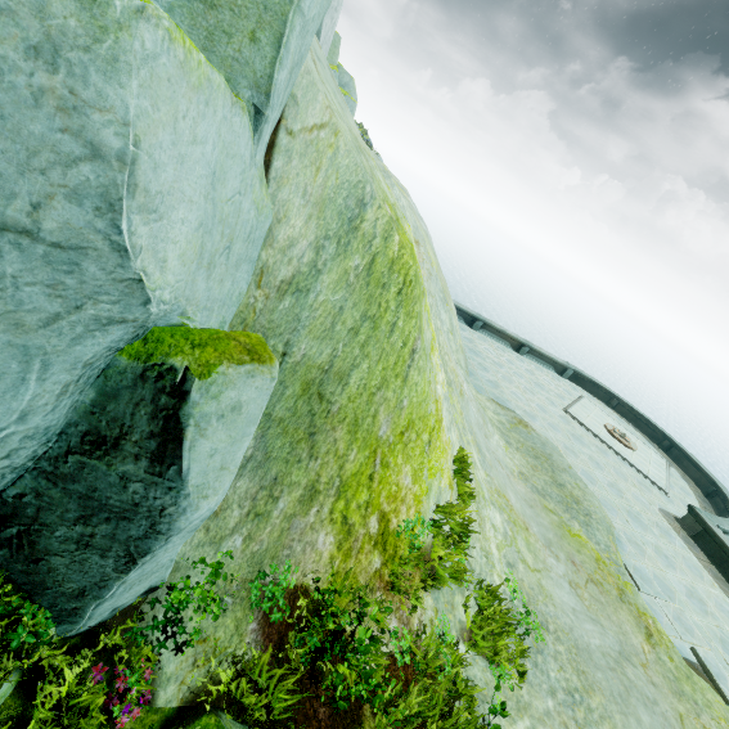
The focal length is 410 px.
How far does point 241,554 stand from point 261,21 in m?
4.76

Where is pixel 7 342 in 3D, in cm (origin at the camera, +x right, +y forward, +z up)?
(-187, 207, 11)

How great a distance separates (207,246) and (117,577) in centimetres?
268

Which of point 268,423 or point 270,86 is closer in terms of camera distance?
point 270,86

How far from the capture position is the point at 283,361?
14.6ft

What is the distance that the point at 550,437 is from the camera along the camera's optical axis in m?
17.7

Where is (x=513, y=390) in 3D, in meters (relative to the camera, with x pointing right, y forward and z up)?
(7.19, 20.23, -1.26)

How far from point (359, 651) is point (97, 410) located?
372 cm

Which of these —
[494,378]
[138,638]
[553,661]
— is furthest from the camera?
[494,378]

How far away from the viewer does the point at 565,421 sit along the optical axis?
20.5 meters

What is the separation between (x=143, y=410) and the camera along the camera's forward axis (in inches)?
105

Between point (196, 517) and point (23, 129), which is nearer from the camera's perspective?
point (23, 129)

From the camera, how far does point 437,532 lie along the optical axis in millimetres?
6025

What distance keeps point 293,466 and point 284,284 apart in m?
2.03

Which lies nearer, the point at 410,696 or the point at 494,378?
the point at 410,696

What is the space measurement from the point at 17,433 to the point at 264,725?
3.53 meters

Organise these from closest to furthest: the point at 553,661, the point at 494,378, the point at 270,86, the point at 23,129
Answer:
the point at 23,129 < the point at 270,86 < the point at 553,661 < the point at 494,378

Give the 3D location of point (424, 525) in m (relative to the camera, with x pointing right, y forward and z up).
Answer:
(0.89, 6.14, -2.40)

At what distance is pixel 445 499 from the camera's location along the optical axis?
6.74 m

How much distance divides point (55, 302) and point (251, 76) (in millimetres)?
2011

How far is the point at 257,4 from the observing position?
109 inches

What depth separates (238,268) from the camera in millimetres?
3683

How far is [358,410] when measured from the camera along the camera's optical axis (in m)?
4.97
